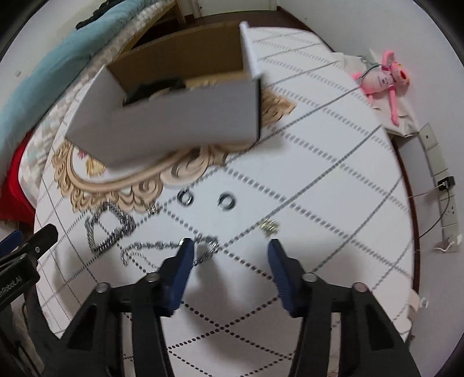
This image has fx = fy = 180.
I want the one farther from the camera, the small silver charm at (226,200) or the box at (218,109). Use a full sentence.
Of the small silver charm at (226,200) and the box at (218,109), the one farther from the camera is the small silver charm.
The small silver charm at (226,200) width? Use a full sentence.
Side to side, the width of the small silver charm at (226,200) is about 0.6 inches.
